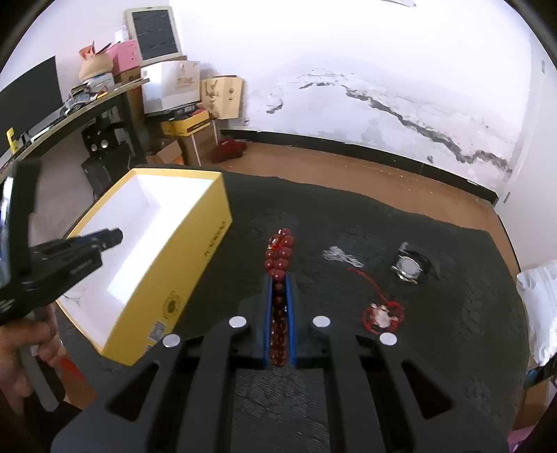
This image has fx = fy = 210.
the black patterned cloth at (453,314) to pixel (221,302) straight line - 14.6 inches
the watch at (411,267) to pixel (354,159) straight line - 52.7 inches
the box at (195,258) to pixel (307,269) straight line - 6.7 inches
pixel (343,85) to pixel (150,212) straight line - 53.6 inches
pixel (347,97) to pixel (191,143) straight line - 43.1 inches
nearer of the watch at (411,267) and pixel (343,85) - the watch at (411,267)
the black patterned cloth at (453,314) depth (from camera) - 9.5 inches
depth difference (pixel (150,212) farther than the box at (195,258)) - 5.2 inches
